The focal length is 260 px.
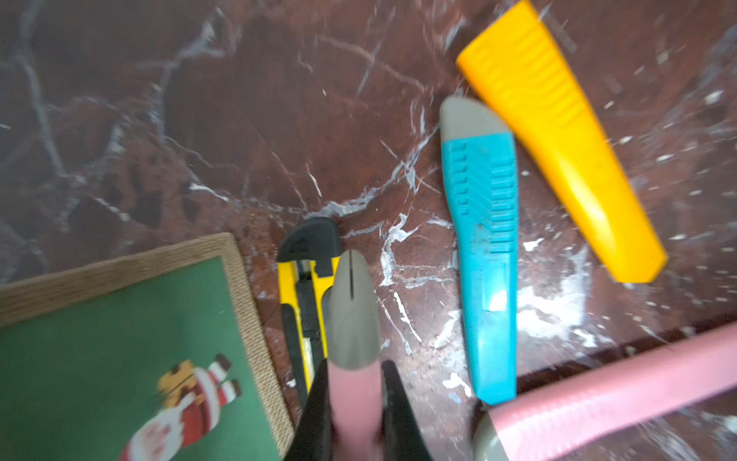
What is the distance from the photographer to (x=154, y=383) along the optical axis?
0.131m

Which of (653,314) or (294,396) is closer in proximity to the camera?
(653,314)

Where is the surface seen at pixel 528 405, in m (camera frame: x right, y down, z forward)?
(0.088, 0.090, 0.140)

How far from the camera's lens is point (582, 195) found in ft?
0.404

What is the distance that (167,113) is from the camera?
0.164 m

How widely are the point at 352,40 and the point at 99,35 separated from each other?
0.540ft

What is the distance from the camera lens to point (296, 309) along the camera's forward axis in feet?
0.490

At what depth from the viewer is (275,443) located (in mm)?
178

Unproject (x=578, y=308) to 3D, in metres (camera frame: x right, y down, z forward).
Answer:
(0.116, 0.041, 0.141)

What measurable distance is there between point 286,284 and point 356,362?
8.8 centimetres

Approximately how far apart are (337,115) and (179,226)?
4.99 inches

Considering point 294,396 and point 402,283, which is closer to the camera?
point 402,283

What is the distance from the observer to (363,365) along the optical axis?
0.235ft

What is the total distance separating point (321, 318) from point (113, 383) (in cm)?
9.5

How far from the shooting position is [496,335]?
13.9 cm

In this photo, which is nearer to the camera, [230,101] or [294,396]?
[230,101]

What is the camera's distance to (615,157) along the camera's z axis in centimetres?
12.8
